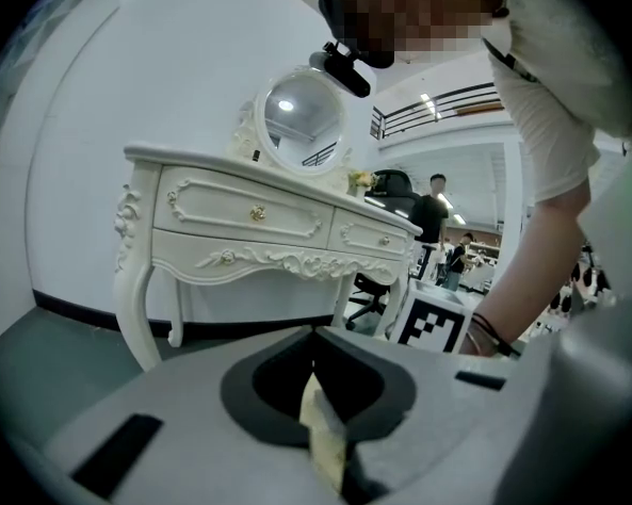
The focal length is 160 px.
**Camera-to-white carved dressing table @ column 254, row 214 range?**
28.7 cm

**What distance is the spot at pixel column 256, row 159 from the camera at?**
55.7 cm

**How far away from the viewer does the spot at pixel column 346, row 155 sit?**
82.5 cm

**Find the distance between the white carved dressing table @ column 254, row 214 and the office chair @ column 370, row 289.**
107.2 cm

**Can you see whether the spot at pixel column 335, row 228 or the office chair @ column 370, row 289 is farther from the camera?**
the office chair @ column 370, row 289

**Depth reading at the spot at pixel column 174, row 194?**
21.8 cm

